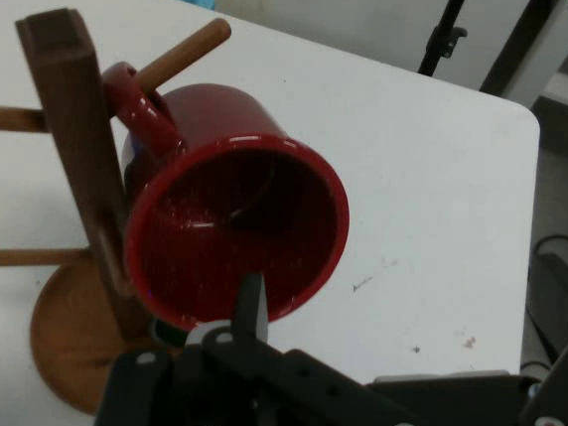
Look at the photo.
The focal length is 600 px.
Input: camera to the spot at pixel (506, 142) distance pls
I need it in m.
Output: 0.617 m
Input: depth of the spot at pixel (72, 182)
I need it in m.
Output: 0.264 m
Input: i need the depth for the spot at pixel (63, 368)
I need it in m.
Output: 0.434 m
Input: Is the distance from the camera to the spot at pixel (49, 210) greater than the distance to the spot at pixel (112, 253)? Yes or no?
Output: yes
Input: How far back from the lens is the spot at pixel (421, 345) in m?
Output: 0.494 m
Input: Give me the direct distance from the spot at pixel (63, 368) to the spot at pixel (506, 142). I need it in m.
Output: 0.465 m
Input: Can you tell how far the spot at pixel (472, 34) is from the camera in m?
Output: 1.076 m
